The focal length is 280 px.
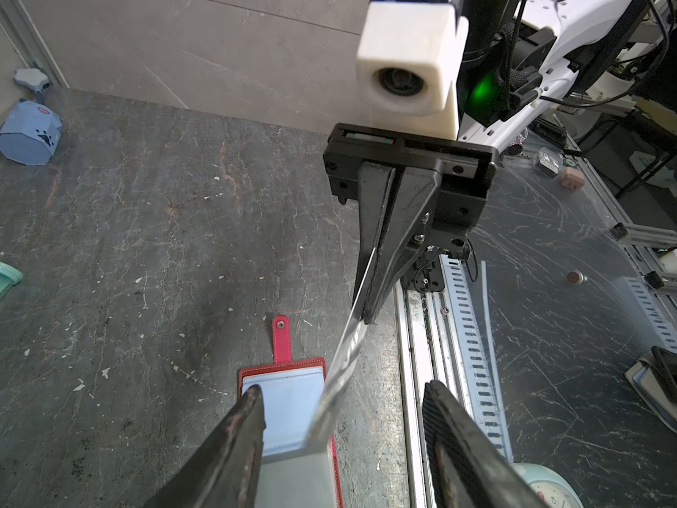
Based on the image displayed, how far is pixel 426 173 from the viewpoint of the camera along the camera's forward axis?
0.149 metres

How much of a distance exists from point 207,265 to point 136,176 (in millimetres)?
219

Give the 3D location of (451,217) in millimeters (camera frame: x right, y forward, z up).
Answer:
(74, 184, 23)

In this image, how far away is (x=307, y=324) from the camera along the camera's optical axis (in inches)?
15.81

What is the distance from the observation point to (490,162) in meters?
0.151

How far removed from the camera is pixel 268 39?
0.555m

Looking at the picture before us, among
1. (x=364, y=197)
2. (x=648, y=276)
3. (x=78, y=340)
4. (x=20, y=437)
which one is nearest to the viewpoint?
(x=364, y=197)

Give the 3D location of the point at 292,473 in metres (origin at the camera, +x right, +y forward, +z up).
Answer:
(-0.047, 0.307, -0.212)

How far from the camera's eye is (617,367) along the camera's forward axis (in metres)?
0.435

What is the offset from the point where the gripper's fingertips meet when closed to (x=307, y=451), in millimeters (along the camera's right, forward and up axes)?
(-35, 221, -152)

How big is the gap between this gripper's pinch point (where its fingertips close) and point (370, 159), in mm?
118

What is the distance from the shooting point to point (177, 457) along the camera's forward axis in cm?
30.7

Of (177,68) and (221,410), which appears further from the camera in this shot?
(177,68)

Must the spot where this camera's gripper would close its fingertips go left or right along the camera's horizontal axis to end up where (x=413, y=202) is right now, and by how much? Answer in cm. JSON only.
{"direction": "right", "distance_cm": 3.8}

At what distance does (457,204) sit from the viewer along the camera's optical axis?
17.3 centimetres

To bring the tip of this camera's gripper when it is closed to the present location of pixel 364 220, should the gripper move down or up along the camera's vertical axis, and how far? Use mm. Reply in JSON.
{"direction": "up", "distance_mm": 64}

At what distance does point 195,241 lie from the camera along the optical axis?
17.51 inches

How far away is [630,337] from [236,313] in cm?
63.7

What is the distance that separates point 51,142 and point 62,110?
0.140 m

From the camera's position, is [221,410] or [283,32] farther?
[283,32]

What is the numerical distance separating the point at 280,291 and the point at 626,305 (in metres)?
0.611

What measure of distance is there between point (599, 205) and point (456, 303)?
1.665 feet

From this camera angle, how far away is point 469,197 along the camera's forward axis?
16.6cm

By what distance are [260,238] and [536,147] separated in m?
0.747

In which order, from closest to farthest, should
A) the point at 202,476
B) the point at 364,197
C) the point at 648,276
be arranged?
the point at 202,476 → the point at 364,197 → the point at 648,276

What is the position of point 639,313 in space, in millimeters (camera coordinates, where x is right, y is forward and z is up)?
(542, 498, -99)

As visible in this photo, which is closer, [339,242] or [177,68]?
[339,242]
